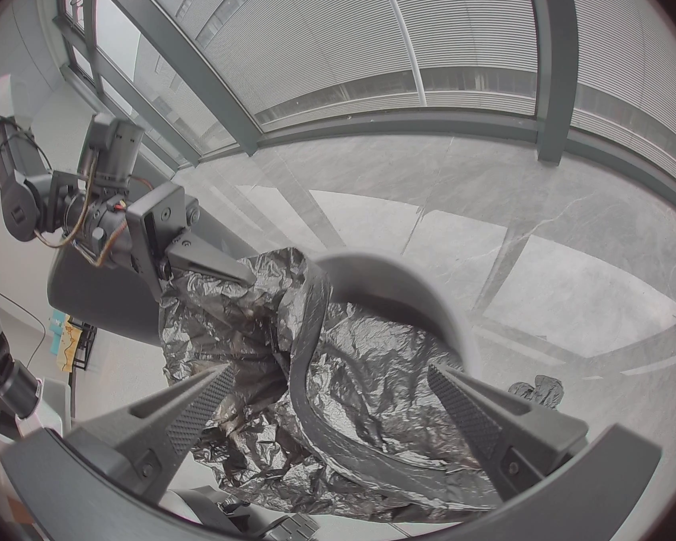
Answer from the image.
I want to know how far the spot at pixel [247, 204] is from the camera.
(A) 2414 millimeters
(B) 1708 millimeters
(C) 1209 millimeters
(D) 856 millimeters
D
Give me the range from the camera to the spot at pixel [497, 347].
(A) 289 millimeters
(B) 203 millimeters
A
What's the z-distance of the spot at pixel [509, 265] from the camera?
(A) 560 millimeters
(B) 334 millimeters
B
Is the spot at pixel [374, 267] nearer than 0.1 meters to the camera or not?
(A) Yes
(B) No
B
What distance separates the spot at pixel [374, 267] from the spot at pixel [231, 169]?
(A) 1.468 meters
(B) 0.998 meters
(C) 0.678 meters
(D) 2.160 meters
A
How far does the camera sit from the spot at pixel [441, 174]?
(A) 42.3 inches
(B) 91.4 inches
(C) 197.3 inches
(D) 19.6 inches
D
